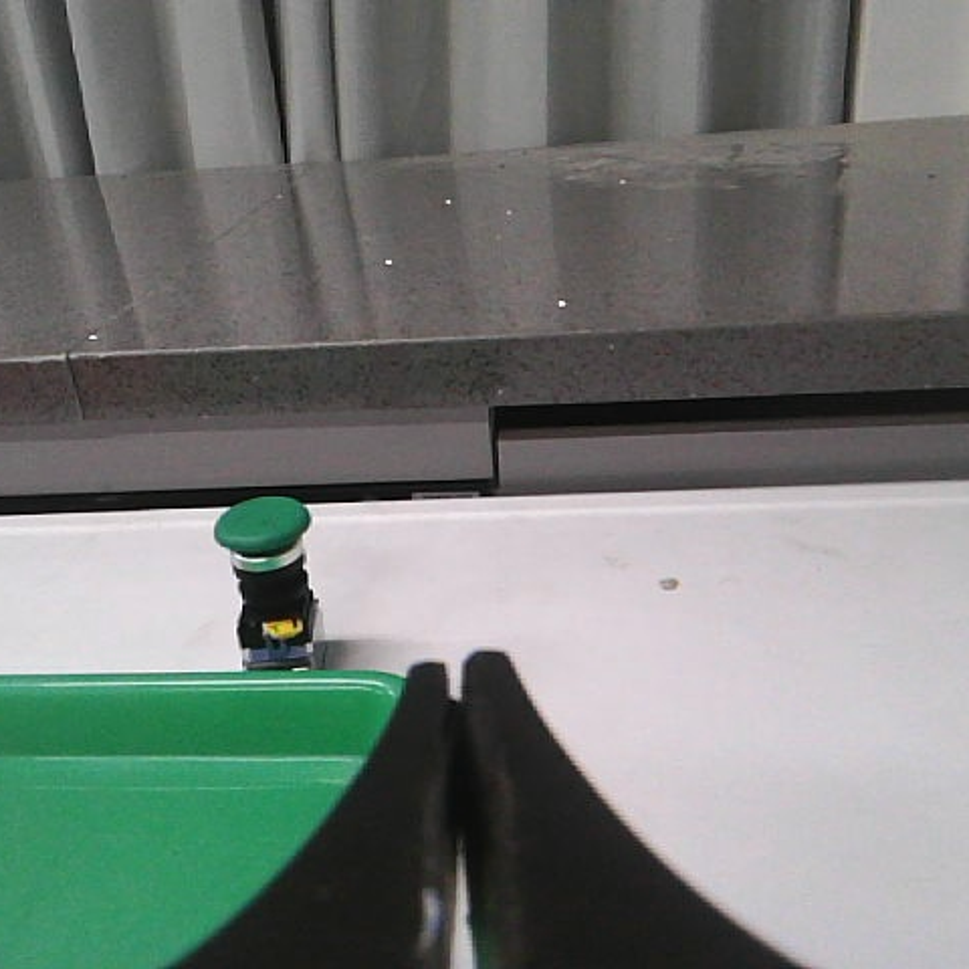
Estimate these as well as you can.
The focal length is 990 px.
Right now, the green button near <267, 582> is 11.3 inches from the gripper tips.
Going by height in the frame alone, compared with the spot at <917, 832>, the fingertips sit higher.
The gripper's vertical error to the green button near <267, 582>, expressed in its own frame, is 4.4 inches down.
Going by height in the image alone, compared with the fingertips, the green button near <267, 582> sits higher.
